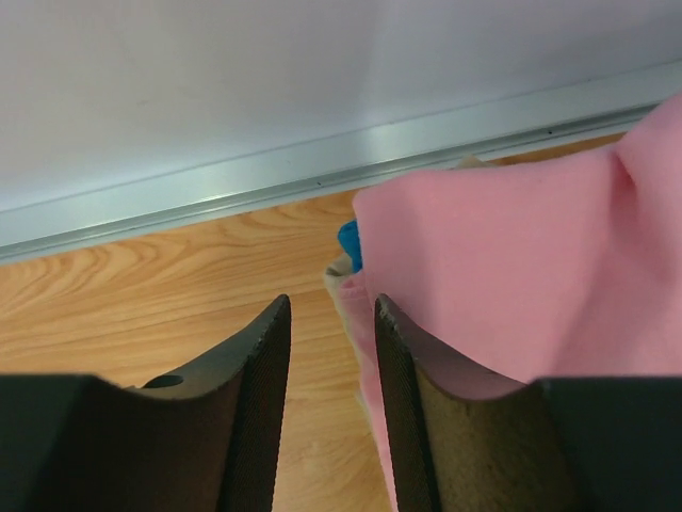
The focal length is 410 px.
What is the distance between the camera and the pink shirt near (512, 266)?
15.3 cm
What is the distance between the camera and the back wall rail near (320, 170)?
23.1 cm
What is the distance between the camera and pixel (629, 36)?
19.0 cm
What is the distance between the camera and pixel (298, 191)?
22.7 cm
